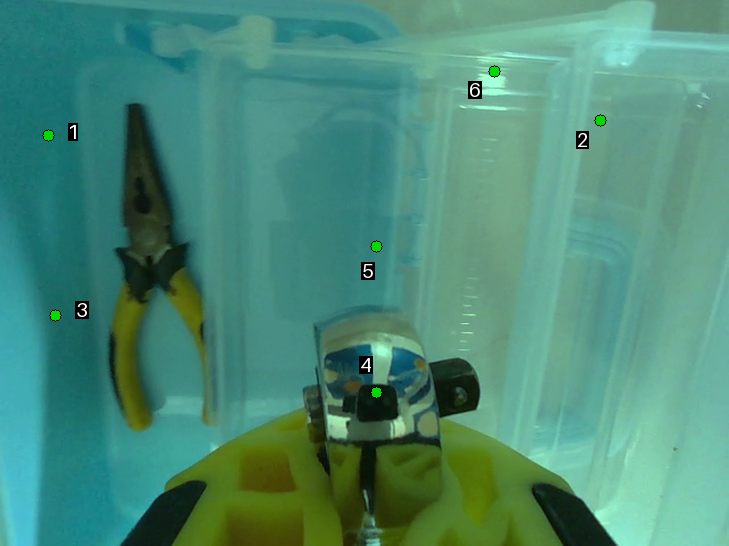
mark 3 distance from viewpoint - 0.198 m
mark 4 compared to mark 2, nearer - mark 4
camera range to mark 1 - 0.183 m
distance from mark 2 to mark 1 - 0.249 m
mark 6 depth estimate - 0.209 m
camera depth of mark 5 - 0.227 m
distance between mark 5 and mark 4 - 0.162 m
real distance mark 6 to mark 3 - 0.230 m
